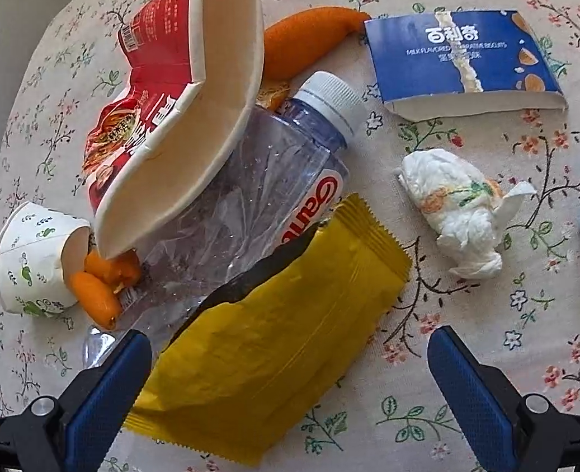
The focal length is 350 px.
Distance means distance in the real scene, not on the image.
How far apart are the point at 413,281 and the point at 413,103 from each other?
8.1 cm

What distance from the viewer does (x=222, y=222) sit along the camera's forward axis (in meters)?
0.134

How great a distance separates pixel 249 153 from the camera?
0.439 feet

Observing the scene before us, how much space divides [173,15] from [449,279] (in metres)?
0.167

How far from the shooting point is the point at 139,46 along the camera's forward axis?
0.149 m

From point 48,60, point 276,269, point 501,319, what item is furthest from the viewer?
point 48,60

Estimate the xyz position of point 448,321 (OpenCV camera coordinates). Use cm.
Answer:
(7.0, 3.8, 13.7)

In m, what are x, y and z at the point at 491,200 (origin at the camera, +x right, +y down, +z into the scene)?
(0.077, -0.014, 0.116)

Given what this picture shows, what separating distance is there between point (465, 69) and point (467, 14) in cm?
3.9

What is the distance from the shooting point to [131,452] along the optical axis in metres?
0.176

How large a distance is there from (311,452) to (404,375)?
0.196 ft

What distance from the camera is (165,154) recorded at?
0.422 feet

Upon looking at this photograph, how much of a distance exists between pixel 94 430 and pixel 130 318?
0.277ft

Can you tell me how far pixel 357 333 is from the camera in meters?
0.128

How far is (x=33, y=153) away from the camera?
259 mm

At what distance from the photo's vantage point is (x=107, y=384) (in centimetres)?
7.6

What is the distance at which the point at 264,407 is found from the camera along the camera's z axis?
0.124 meters

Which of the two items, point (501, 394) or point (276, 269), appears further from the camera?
point (276, 269)

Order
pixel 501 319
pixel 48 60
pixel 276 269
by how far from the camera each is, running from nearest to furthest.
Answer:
1. pixel 276 269
2. pixel 501 319
3. pixel 48 60

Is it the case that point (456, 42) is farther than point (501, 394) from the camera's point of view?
Yes

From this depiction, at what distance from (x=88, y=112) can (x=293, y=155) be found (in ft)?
0.697

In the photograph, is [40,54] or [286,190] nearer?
[286,190]

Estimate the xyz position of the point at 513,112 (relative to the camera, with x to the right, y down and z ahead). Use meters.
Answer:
(0.112, -0.062, 0.139)
